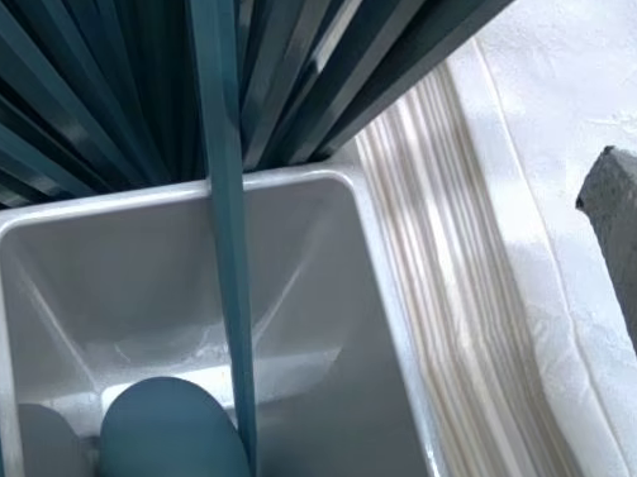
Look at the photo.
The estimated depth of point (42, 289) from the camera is 18.5 cm.
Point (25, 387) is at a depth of 16.7 cm.
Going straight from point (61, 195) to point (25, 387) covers 4.1 cm.
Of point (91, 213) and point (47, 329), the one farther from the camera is point (47, 329).
